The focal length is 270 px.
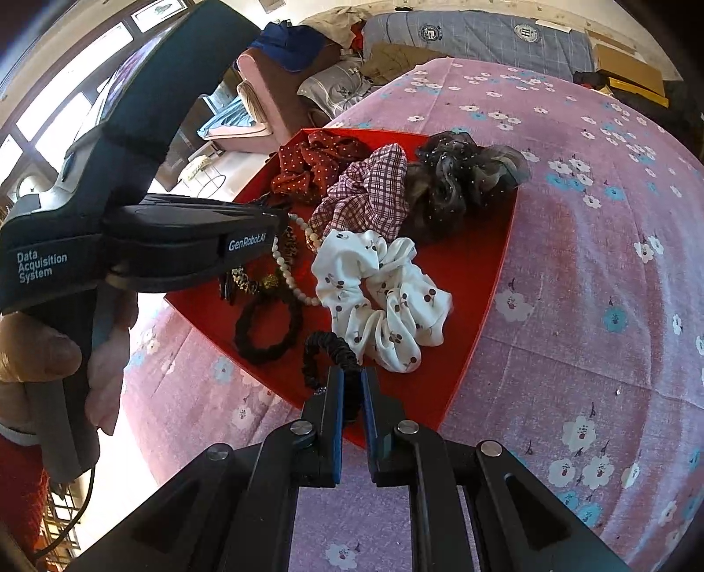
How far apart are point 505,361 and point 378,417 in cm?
10.0

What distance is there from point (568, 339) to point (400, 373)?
0.375ft

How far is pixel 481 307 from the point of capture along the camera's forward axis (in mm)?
156

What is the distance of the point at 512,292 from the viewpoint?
15.6cm

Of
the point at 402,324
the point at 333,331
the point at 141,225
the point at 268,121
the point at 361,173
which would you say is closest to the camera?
the point at 141,225

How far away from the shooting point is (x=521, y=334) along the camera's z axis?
143 mm

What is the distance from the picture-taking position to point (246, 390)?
0.18 meters

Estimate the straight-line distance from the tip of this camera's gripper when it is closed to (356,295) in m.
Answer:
0.05

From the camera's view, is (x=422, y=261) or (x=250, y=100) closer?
(x=422, y=261)

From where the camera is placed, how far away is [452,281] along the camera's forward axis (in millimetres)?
170

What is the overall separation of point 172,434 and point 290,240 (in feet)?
0.65

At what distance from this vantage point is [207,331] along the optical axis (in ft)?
0.69

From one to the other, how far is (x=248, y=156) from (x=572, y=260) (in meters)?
2.58

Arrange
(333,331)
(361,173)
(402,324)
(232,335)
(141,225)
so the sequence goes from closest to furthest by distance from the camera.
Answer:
(141,225)
(402,324)
(333,331)
(361,173)
(232,335)

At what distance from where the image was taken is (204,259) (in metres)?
0.07

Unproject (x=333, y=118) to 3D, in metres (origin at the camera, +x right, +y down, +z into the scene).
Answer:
(-0.084, -1.083, 1.309)

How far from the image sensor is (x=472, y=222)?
18.3 centimetres

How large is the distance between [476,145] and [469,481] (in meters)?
0.21

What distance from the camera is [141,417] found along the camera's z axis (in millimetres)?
192

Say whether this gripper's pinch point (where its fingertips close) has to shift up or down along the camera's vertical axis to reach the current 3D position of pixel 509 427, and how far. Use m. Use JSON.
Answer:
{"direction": "down", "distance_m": 0.034}

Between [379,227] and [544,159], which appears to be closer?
[379,227]

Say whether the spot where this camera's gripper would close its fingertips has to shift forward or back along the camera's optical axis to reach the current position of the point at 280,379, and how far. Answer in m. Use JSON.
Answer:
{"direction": "forward", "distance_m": 0.043}

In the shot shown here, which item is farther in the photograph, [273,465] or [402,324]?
[402,324]

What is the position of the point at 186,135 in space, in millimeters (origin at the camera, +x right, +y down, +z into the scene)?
(-1943, -2027, 2351)

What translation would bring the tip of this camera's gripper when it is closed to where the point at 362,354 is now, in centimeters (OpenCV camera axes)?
(0.7, -0.8, 1.9)

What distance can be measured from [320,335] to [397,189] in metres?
0.10

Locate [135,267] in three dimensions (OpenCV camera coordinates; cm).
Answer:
(-5.7, -1.0, 5.6)
